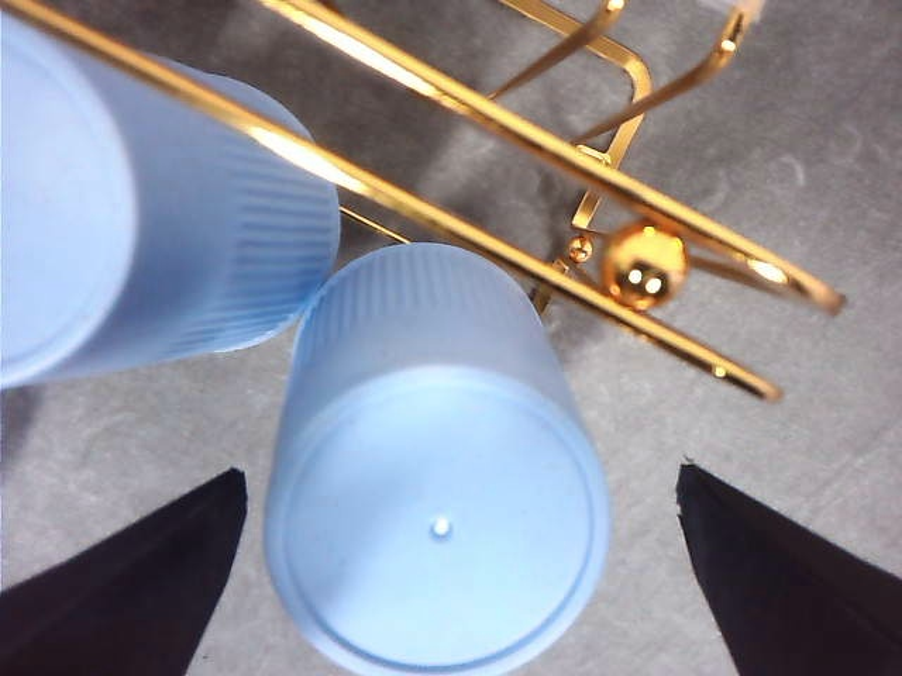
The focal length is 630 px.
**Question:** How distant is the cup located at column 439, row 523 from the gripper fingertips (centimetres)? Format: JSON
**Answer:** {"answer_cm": 2.2}

